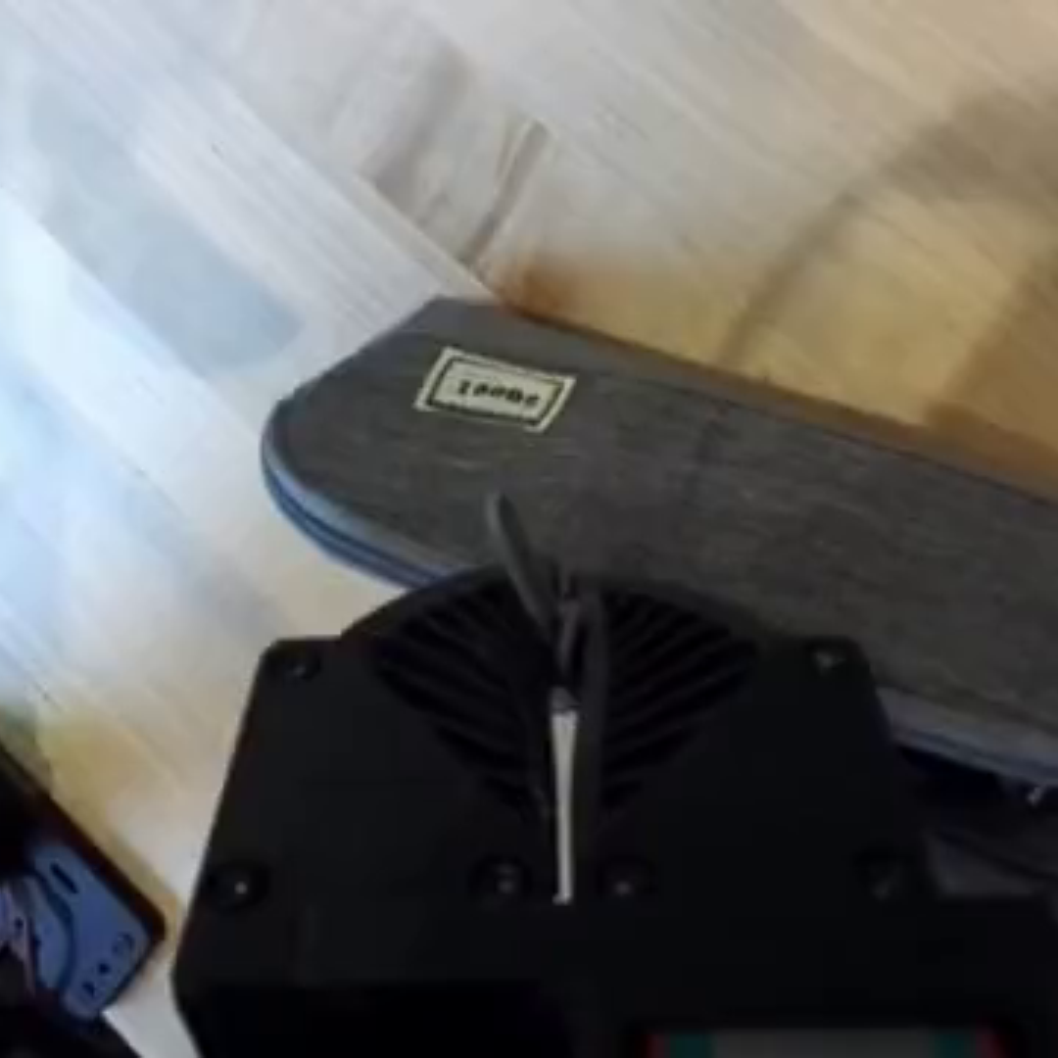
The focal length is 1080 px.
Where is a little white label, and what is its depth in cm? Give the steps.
Position in the image: (477, 386)
Endpoints: (428, 376), (559, 409)
Span in the image = sqrt((559 - 428)^2 + (409 - 376)^2) = 135 px
Real span: about 3.5 cm
Depth = focal length * real span / span in the image = 1080 * 3.5 / 135 = 28.0 cm
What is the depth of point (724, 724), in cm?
12.8
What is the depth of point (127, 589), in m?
0.397
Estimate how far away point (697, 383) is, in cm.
27.4
